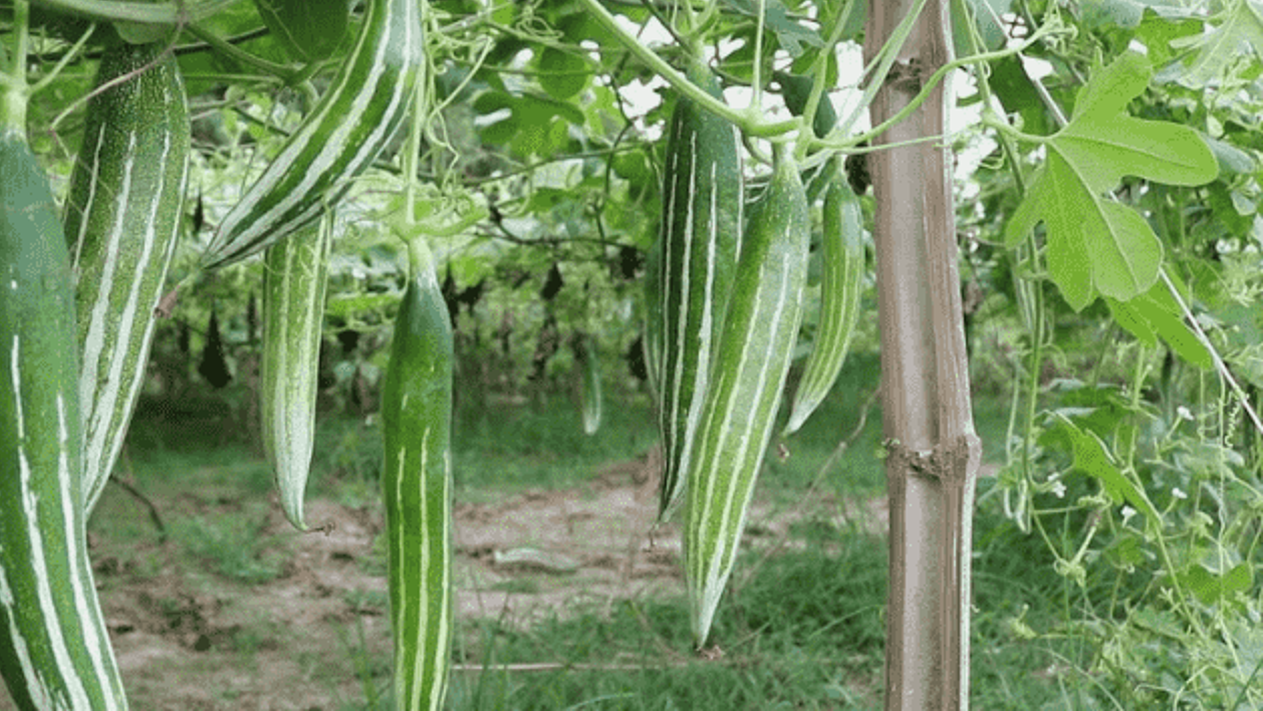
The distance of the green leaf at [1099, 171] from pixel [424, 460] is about 49.9 cm.
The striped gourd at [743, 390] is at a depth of 113.7 cm.
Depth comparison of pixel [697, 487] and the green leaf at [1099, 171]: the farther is the green leaf at [1099, 171].
